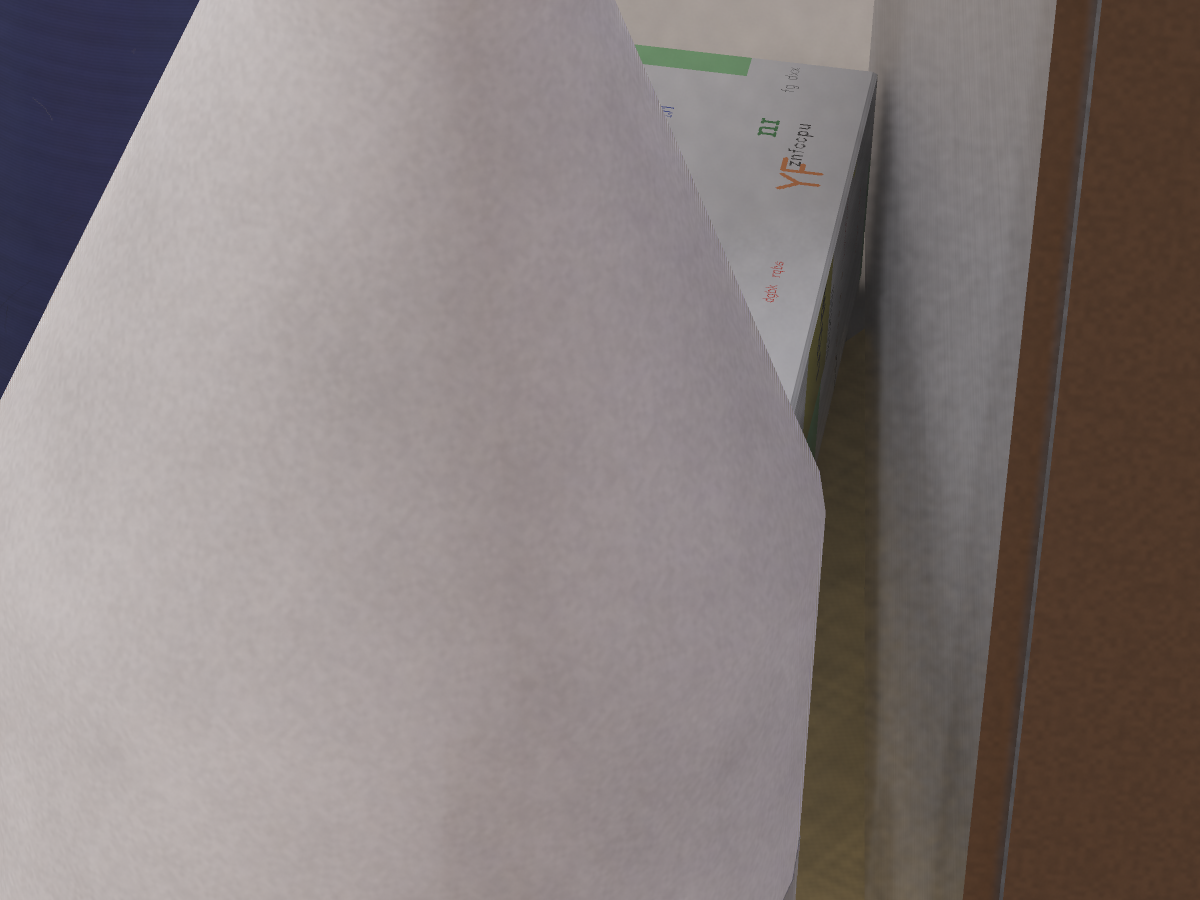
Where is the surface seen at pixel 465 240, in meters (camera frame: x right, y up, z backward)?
(-0.011, 0.017, -0.399)

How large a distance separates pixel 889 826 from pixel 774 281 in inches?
5.71

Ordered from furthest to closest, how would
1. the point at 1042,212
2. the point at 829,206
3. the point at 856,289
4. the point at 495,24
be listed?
the point at 856,289 → the point at 829,206 → the point at 1042,212 → the point at 495,24

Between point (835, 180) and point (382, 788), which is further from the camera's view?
point (835, 180)

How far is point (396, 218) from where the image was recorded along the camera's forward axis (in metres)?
0.398

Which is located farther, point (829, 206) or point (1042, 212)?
point (829, 206)

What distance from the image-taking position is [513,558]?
40.4cm

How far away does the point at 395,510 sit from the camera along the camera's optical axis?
1.317ft

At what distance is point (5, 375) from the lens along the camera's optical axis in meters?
0.743

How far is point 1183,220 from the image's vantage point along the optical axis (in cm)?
42.9

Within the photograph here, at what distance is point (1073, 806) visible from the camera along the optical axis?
1.523ft

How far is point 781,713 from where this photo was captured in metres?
0.430

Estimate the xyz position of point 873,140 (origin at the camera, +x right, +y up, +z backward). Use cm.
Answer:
(4.7, 5.3, -83.7)

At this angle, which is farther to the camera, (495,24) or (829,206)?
(829,206)

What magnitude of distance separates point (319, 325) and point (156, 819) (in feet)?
0.153

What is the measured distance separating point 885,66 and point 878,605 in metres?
0.130

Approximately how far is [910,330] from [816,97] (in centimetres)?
15.5

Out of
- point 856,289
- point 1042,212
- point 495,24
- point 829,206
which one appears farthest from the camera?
point 856,289

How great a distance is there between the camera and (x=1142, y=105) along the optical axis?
424 millimetres

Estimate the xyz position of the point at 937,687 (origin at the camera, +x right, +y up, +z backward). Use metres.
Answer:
(0.037, -0.026, -0.542)

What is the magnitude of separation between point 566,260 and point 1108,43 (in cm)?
5.3

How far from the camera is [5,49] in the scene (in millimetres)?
712
